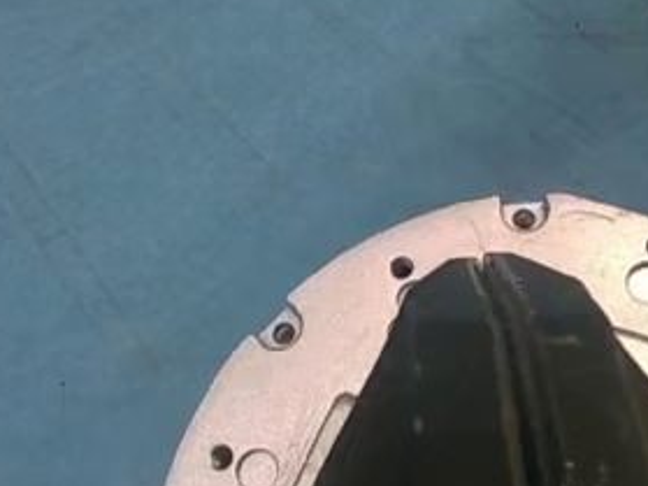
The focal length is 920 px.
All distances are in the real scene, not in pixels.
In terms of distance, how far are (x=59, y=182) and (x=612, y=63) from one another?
0.387ft

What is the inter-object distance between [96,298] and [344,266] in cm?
7.3

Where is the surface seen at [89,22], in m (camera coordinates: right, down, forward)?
(-0.055, -0.052, 0.217)

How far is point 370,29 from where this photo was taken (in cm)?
20.3

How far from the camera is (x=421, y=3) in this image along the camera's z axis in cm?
20.5

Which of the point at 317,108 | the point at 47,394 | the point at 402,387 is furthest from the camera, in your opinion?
the point at 317,108

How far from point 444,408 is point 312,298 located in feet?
0.16

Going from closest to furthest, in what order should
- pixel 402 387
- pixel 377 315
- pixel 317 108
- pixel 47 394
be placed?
pixel 402 387 → pixel 377 315 → pixel 47 394 → pixel 317 108

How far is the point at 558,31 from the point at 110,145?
9.9cm

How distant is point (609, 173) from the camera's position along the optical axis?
176mm

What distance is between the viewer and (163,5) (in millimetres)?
216

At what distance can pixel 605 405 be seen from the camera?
2.72 inches

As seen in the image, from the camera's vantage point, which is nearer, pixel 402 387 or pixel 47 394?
pixel 402 387

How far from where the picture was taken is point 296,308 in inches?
4.60

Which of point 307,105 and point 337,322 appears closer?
point 337,322

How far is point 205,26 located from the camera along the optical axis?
21.0cm

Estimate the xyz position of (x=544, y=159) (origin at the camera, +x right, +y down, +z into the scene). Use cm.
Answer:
(4.4, -1.7, 17.8)

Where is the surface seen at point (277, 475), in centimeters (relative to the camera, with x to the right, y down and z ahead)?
(-0.5, 2.6, 10.5)

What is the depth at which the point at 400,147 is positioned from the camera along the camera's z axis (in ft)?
0.60

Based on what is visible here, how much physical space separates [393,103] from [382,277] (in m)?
0.08

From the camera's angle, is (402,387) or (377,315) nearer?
(402,387)

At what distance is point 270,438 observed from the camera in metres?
0.11

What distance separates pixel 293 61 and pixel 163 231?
0.05 metres
